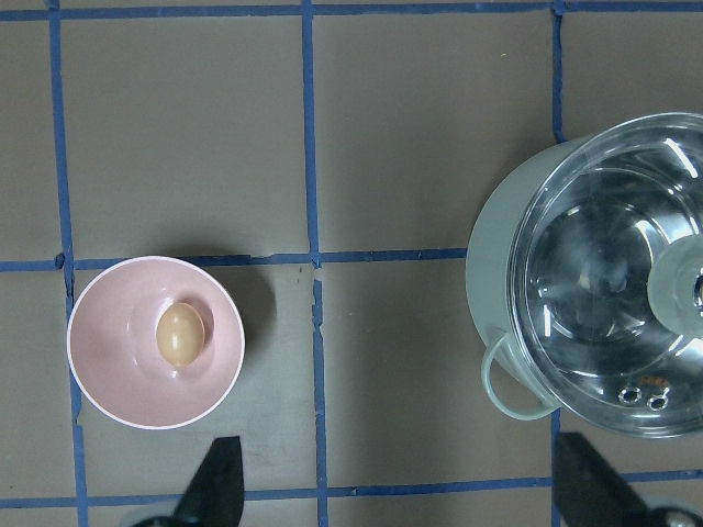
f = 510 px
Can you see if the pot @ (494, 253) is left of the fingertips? No
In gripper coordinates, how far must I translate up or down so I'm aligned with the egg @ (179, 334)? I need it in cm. Go 4 cm down.
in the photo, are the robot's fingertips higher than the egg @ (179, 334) No.
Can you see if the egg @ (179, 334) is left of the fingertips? Yes
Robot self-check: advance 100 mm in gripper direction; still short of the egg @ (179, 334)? Yes
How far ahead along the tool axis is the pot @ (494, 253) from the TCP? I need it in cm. It's 25 cm.
